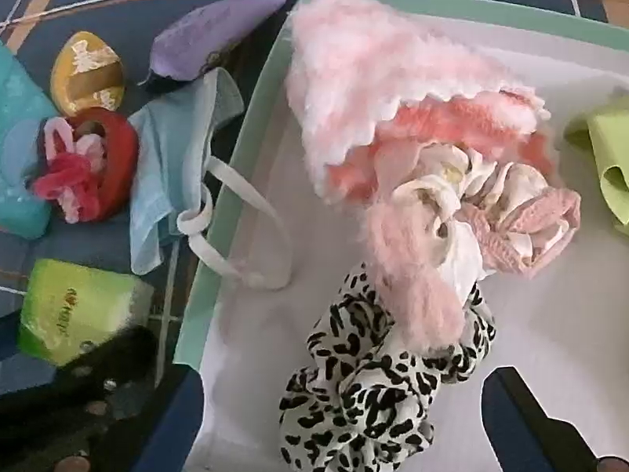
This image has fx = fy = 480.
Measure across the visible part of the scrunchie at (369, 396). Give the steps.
Real size: about 4.9 cm
Edges: (310, 333), (429, 408)
Size in pixels = sqrt((429 - 310)^2 + (408 - 333)^2) = 141 px
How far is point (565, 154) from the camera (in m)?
0.204
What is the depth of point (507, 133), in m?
0.163
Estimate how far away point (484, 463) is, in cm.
16.4
